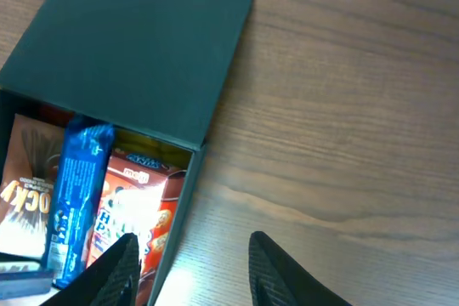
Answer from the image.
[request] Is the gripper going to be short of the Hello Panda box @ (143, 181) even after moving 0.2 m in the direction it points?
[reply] No.
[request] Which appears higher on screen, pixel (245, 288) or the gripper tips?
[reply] The gripper tips.
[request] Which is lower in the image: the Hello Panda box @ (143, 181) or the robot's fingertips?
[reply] The robot's fingertips.
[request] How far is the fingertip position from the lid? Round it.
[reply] 0.21 m.
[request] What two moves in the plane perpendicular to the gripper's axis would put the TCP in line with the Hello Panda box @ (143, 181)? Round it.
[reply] Left by 0.04 m and down by 0.05 m.
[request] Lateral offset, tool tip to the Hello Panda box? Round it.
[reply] Left by 0.04 m.
